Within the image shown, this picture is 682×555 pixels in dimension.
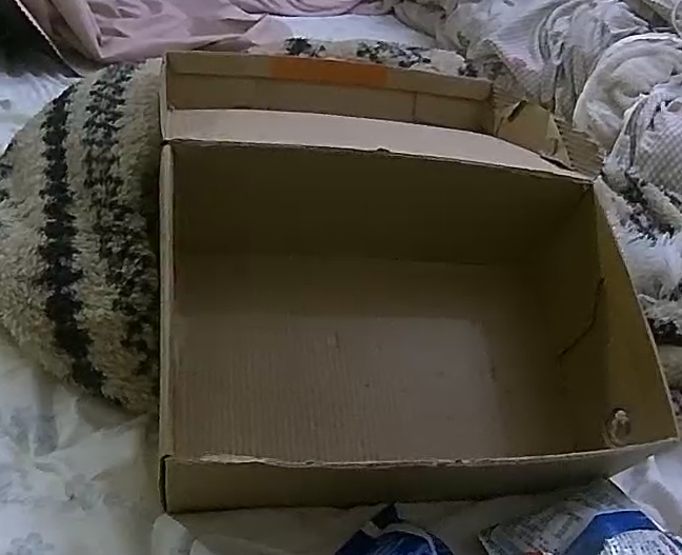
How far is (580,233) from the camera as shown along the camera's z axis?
0.427 m

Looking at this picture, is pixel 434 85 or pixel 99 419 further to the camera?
pixel 434 85

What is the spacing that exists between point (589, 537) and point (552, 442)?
0.108 metres

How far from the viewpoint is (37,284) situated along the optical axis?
355mm

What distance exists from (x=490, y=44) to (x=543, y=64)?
0.283 feet

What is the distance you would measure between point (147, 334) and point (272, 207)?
0.109 meters

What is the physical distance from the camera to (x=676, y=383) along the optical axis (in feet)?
1.398

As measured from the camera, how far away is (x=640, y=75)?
0.751 metres

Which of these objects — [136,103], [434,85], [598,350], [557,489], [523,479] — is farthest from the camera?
[434,85]

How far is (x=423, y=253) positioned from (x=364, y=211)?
0.219 ft

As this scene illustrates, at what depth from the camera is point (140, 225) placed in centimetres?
38.4

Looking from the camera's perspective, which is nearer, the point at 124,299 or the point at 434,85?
the point at 124,299

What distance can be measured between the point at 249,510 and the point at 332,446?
0.065m

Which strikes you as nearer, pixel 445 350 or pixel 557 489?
pixel 557 489

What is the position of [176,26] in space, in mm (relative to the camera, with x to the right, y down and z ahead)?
(-304, -509, 1202)

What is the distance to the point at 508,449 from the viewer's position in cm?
39.6

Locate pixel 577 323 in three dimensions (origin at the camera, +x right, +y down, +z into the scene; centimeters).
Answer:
(16.5, 2.7, 42.8)

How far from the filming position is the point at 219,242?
1.371ft

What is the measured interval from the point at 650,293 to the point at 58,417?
44.2cm

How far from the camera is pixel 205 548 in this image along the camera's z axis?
0.995 feet

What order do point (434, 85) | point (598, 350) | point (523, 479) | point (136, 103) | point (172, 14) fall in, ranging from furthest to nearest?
1. point (172, 14)
2. point (434, 85)
3. point (136, 103)
4. point (598, 350)
5. point (523, 479)

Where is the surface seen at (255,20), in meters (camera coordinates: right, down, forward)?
(-0.147, -0.508, 1.202)

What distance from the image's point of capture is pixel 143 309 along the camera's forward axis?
1.178ft
